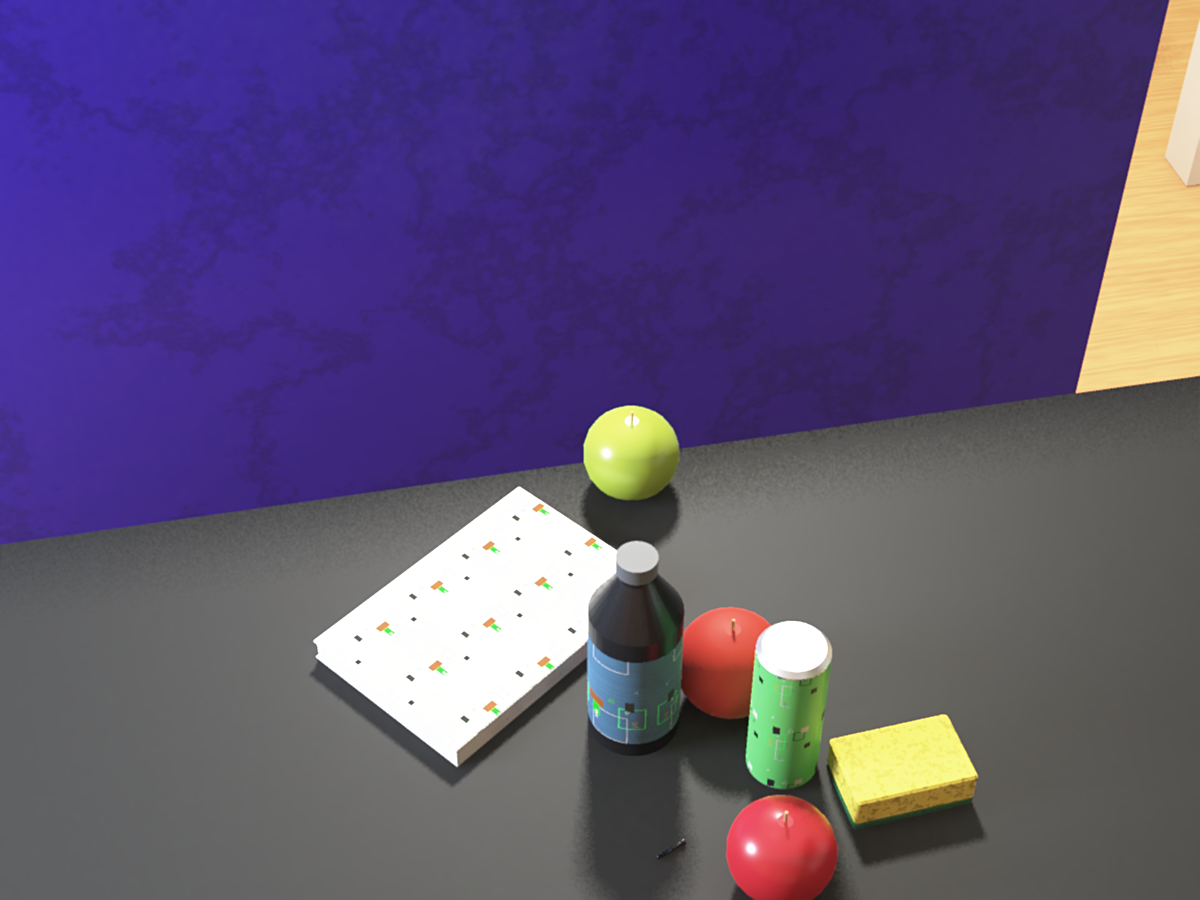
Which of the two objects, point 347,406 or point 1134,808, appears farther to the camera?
point 347,406

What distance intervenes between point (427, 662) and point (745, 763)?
0.837ft

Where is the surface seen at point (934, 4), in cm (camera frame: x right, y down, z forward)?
(30.8, -41.0, 171.3)

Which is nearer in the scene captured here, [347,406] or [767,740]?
[767,740]

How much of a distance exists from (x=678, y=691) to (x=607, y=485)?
0.782 ft

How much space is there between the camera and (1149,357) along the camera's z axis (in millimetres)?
2900

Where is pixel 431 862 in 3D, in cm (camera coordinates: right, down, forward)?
(-12.0, 29.4, 132.3)

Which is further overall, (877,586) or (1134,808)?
(877,586)

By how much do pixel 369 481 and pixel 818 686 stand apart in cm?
80.4

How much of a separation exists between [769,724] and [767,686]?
0.04 m

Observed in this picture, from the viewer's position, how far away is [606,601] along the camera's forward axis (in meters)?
1.31

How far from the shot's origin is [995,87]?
1.79 m

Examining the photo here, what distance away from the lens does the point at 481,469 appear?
6.562 feet

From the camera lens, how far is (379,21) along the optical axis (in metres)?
1.61

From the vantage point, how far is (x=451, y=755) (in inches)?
54.54

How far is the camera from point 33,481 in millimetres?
1884

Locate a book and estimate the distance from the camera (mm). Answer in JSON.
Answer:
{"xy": [475, 625], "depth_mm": 1458}

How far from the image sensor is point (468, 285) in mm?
1826

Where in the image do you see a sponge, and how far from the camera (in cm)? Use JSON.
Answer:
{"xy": [901, 771], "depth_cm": 134.1}
